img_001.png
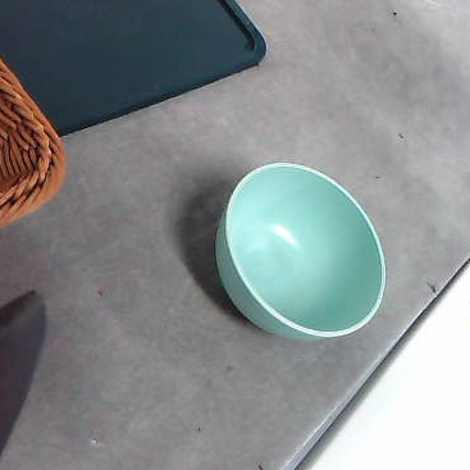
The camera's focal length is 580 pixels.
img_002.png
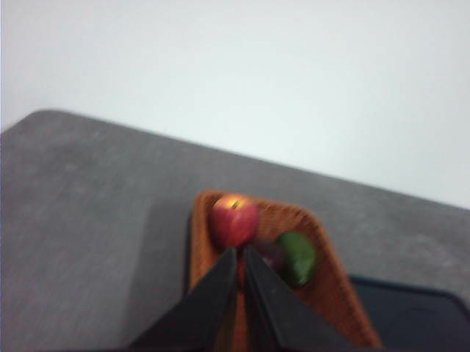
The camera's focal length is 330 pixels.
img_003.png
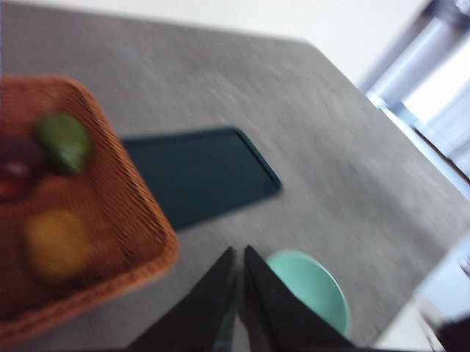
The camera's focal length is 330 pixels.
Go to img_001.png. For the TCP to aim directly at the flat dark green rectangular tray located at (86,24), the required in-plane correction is 0.136 metres to the left and 0.016 metres up.
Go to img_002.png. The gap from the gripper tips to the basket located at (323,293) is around 0.332 metres.
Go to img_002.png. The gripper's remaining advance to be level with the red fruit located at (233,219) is 0.277 metres.
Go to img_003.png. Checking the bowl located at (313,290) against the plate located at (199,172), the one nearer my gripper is the bowl.
